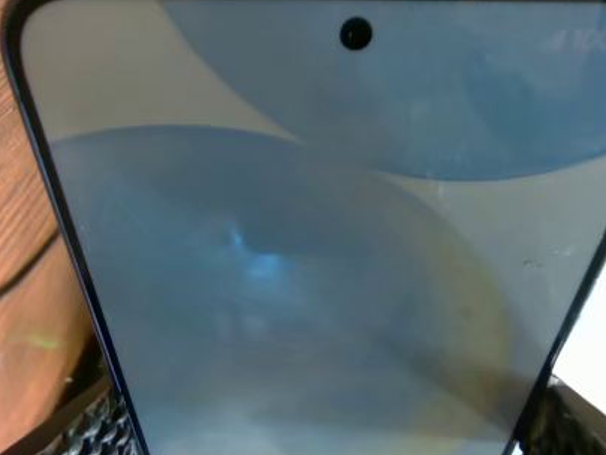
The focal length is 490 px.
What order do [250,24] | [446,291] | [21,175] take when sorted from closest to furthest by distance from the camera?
[250,24], [446,291], [21,175]

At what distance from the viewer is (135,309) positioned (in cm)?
7.9

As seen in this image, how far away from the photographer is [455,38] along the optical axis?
0.06 meters

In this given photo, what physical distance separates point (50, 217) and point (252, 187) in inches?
13.48

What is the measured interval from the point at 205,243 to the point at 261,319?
1.7 cm

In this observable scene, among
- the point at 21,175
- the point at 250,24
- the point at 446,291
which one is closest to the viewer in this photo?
the point at 250,24

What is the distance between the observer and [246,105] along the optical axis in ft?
0.20

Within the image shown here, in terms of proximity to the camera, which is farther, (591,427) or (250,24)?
(591,427)

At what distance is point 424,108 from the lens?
6.1 cm

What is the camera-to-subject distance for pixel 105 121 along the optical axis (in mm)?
62

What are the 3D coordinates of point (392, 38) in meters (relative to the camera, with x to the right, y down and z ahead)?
(0.010, -0.022, 0.056)

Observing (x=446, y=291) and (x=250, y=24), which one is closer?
(x=250, y=24)

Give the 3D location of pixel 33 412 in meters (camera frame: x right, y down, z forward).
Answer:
(-0.209, 0.143, 0.375)

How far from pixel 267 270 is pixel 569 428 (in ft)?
0.19

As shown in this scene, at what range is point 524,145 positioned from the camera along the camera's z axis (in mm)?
64

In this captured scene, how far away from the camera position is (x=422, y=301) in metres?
0.08

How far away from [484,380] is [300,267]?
4.1 cm

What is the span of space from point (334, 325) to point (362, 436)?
3.1 centimetres

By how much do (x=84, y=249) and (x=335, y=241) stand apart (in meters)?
0.04

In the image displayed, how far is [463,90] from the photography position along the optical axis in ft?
0.20

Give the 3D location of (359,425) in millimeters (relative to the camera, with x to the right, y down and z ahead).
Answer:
(11, 39, 96)

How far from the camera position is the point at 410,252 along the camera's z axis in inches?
2.89
